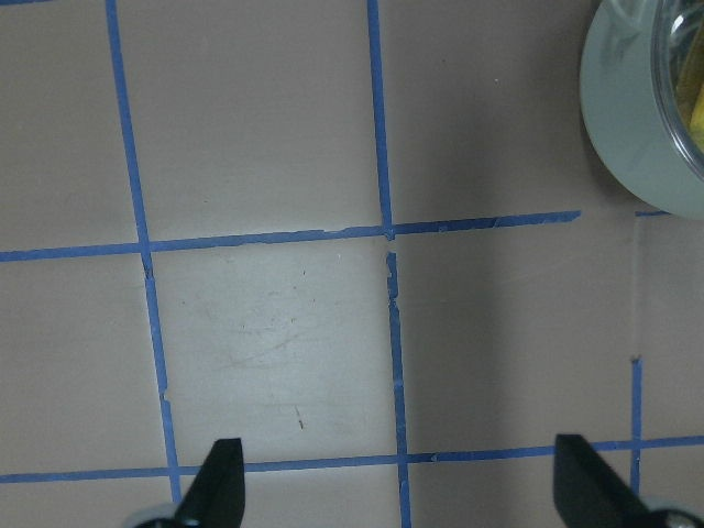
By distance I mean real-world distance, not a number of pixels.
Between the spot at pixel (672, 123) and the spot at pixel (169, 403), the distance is 50.5 centimetres.
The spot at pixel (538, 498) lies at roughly 53.5 centimetres from the camera.
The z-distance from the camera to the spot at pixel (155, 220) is 49.7 centimetres.
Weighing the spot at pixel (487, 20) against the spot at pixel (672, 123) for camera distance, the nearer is the spot at pixel (672, 123).
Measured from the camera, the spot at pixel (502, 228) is 49.3 centimetres away.
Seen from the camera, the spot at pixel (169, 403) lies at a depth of 52.6 centimetres.
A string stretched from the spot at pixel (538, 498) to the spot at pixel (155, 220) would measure 48.4 centimetres.
